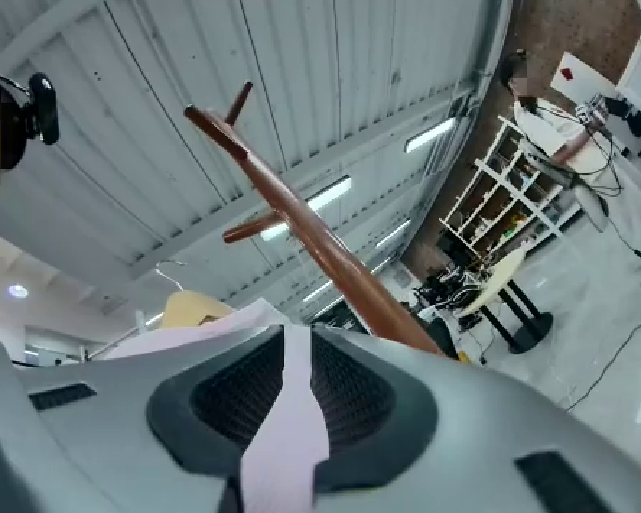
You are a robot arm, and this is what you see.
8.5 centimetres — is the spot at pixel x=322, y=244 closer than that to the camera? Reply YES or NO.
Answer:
NO
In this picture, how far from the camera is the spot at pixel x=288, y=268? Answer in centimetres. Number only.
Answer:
367.0
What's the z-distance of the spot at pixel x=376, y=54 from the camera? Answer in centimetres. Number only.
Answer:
153.3
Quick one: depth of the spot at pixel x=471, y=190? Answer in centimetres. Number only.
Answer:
375.3
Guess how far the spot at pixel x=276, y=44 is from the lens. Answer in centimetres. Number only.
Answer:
104.8
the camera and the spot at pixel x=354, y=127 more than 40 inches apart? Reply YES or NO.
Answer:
YES
